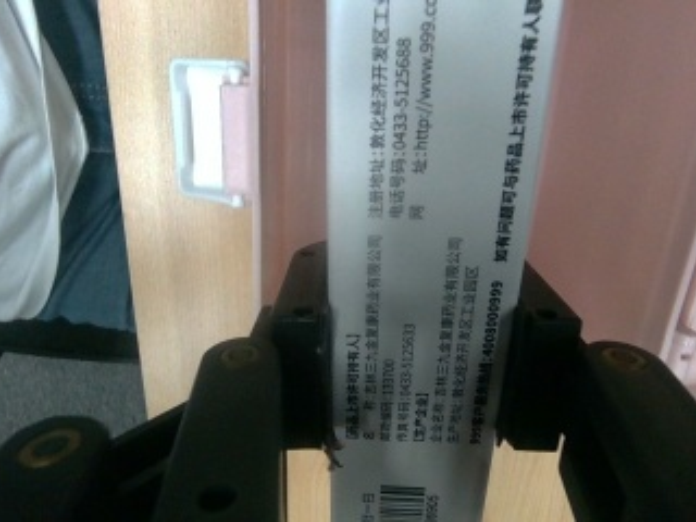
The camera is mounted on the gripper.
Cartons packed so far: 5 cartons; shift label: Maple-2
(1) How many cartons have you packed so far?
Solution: 5 cartons
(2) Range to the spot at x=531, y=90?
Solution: ~0.061 metres
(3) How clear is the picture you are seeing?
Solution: The picture is a little soft and grainy, though the larger print can still be made out.
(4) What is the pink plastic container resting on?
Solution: The pink container is resting on a light wooden surface.
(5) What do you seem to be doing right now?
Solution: I seem to be gripping a printed white carton over a pink container, either picking it up or putting it in.
